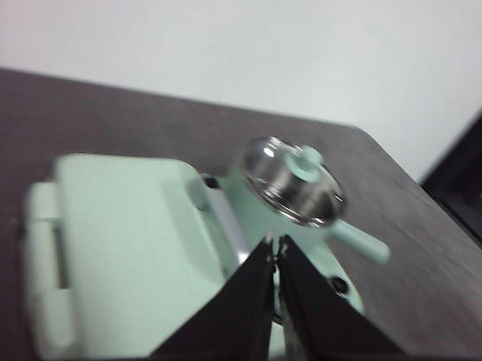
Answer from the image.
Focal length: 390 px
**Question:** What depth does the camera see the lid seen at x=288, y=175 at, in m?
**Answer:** Roughly 0.488m.

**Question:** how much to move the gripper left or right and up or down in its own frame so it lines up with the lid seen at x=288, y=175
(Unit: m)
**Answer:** 0.014m to the right and 0.124m down.

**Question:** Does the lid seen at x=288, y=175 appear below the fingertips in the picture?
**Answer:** No.

